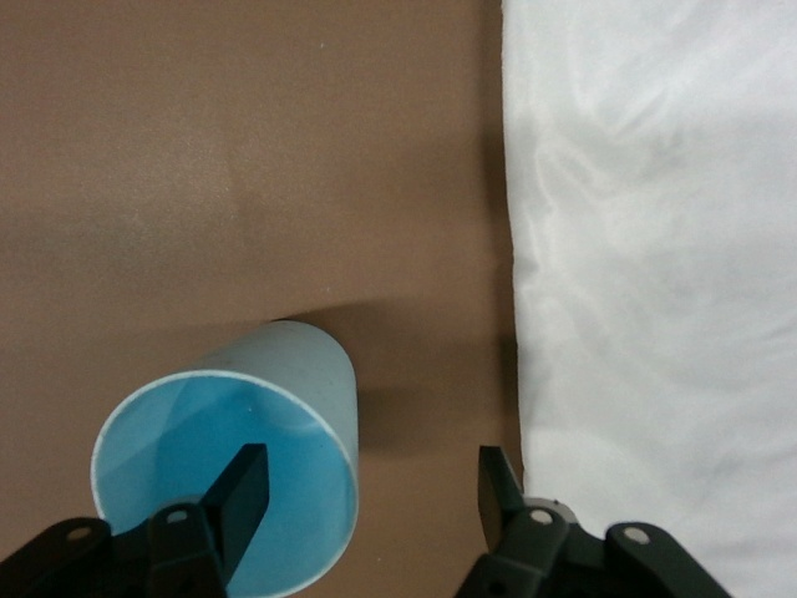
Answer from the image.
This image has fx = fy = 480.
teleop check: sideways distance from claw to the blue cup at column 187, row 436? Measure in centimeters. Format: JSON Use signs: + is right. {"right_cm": -7.0}
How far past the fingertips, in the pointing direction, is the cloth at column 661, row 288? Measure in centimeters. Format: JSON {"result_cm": 3.7}
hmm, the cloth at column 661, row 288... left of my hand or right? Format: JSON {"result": "right"}
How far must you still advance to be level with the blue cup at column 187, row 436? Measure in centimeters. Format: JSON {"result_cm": 1.7}
